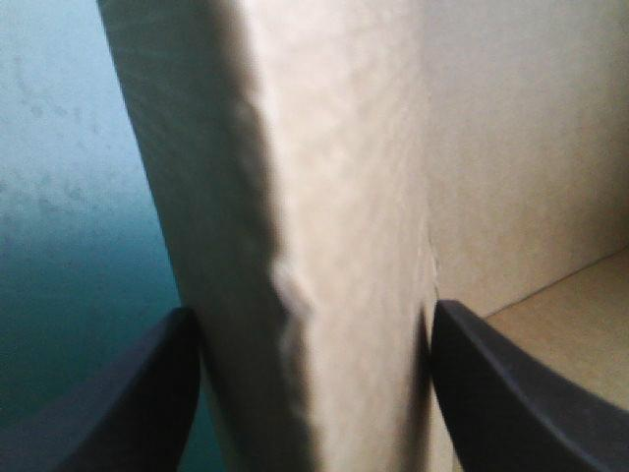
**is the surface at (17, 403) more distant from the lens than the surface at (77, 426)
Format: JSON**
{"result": true}

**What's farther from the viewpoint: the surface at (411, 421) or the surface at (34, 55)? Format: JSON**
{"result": "surface at (34, 55)"}

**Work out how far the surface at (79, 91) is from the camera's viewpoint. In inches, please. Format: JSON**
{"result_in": 10.5}

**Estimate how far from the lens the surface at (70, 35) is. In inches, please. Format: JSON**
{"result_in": 10.7}

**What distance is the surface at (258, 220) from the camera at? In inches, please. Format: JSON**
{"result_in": 2.4}

